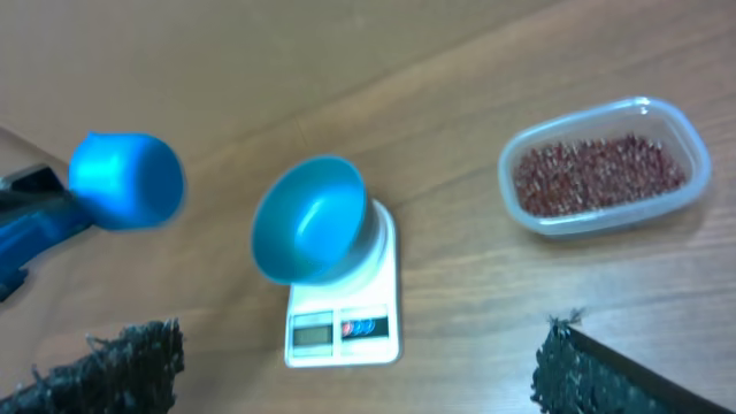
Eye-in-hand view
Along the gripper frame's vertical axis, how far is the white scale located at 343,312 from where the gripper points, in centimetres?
down: 23.5
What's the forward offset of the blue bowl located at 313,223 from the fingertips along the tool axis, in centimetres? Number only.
39.1
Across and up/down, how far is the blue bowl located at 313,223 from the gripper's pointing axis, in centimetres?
left: 7.5, down: 16.8
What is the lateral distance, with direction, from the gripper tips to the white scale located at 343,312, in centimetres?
left: 2.8
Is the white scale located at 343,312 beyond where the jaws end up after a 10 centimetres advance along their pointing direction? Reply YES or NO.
YES
